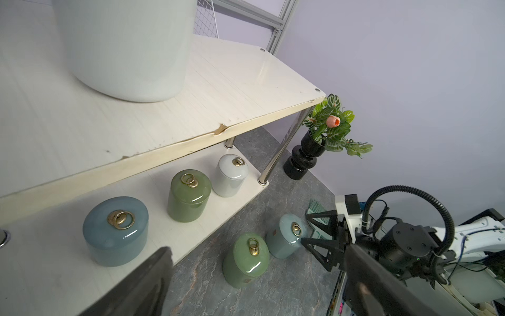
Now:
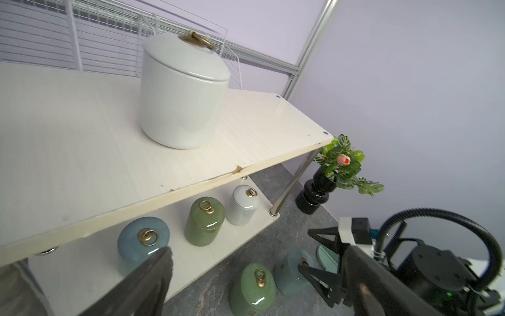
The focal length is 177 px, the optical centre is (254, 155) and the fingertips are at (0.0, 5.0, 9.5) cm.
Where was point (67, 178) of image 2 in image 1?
out of view
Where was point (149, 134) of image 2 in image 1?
[86, 81]
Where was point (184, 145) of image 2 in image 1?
[142, 96]
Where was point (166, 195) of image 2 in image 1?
[117, 164]
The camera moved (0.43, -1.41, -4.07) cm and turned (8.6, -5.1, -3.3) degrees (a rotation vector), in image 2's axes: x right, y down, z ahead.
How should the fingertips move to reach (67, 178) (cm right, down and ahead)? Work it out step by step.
Same point in image 1: out of view, so can't triangulate
Depth by eye: about 11.8 cm
Right of the camera = (x - centre x) * depth / focal length = (67 - 254) * 11.8 / 177 = -12.5 cm
Down from the camera = (y - centre y) * depth / focal length = (178 - 155) * 11.8 / 177 = 1.5 cm
From the fingertips = (right, down, depth) - fingertips = (-12.5, 1.5, 11.8) - (0.0, 5.0, 9.5) = (-12.5, -3.5, 2.3) cm
Would the fingertips close on that exact spot? no
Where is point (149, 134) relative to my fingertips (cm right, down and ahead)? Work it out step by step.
Same point in image 1: (86, 81)
Lens distortion: small
Corrected for the turn = (86, 81) rotated by (-8.6, 5.1, 3.3) degrees = (124, 107)
Parallax in y = 107 - 134 = -27 px
Pixels from centre = 107 - 155 = -48 px
Depth = (focal length * move down - pixels from centre * move ahead) / parallax = (177 * (-1.41) - (-48) * (-4.07)) / (-27) = (-249.57 - 195.36) / (-27) = -444.93 / (-27) = 16.5 cm
Right of the camera = (x - centre x) * depth / focal length = (149 - 254) * 16.5 / 177 = -9.8 cm
Down from the camera = (y - centre y) * depth / focal length = (134 - 155) * 16.5 / 177 = -2.0 cm
From the fingertips = (right, down, depth) - fingertips = (-9.8, -2.0, 16.5) - (0.0, 5.0, 9.5) = (-9.8, -7.0, 7.0) cm
Would the fingertips close on that exact spot? no
